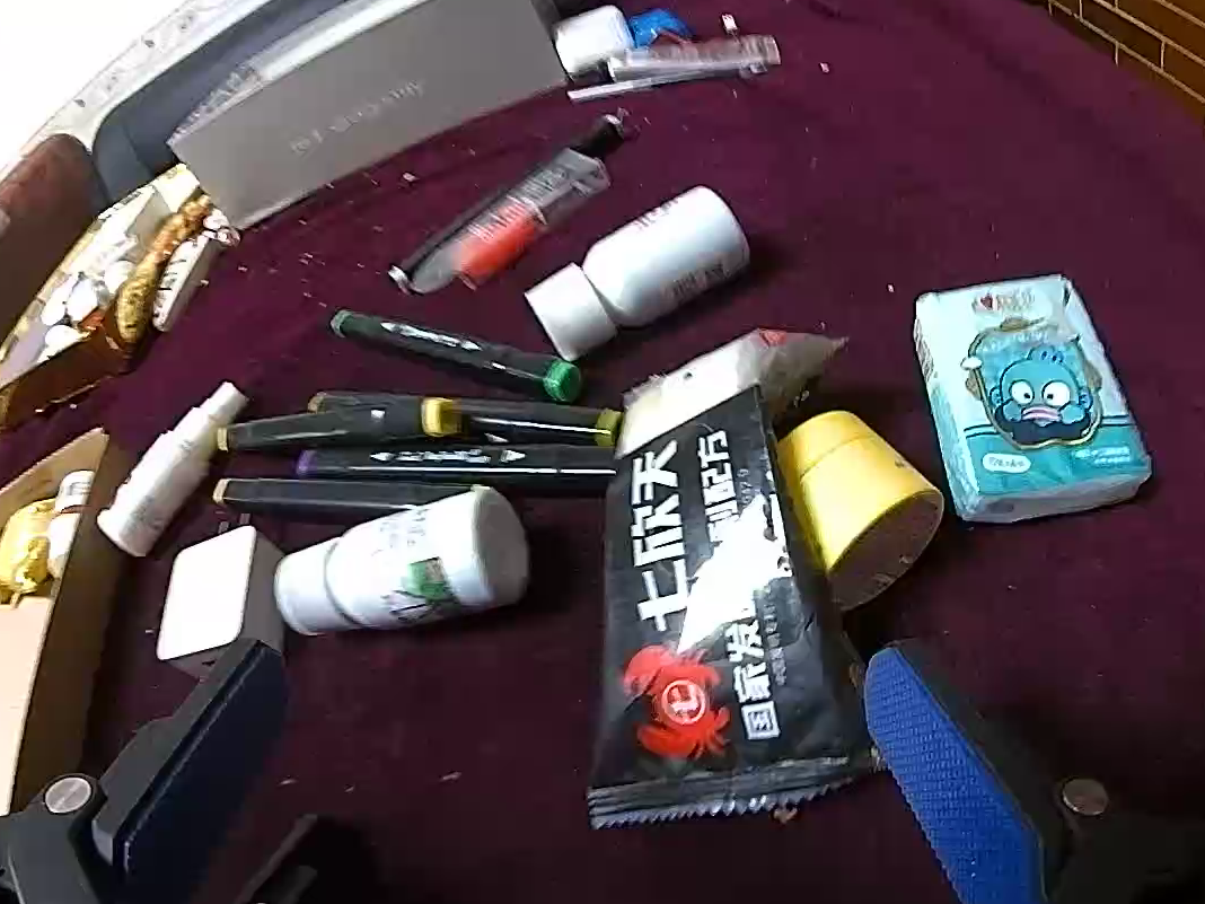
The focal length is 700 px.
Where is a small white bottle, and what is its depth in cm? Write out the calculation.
Position in the image: (684, 247)
Opposite edges: (542, 328), (735, 218)
Apparent span = sqrt((735 - 542)**2 + (328 - 218)**2) = 222 px
True span ~ 7.9 cm
Distance from the camera = focal length * true span / apparent span = 700 * 7.9 / 222 = 24.9 cm
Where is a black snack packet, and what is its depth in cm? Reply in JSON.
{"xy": [728, 675], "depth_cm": 13.9}
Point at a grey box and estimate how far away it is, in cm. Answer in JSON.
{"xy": [446, 43], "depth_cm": 38.8}
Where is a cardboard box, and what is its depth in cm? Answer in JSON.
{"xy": [0, 679], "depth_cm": 28.4}
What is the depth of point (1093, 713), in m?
0.123
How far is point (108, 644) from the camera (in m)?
0.267
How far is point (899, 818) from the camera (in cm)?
13.0
